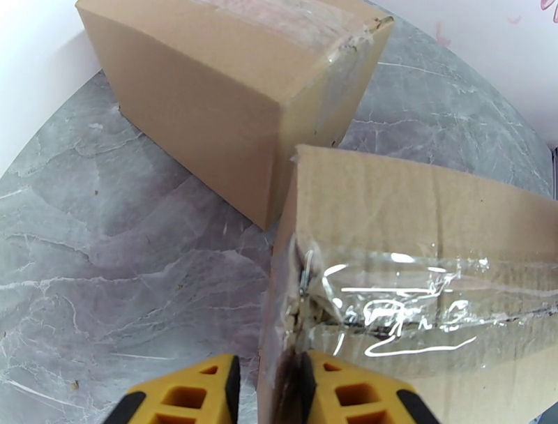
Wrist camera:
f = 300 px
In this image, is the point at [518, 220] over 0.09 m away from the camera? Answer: yes
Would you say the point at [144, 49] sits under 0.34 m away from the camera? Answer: yes
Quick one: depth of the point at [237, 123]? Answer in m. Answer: 0.143 m
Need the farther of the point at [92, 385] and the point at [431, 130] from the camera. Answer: the point at [431, 130]
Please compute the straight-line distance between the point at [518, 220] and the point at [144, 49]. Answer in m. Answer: 0.246 m
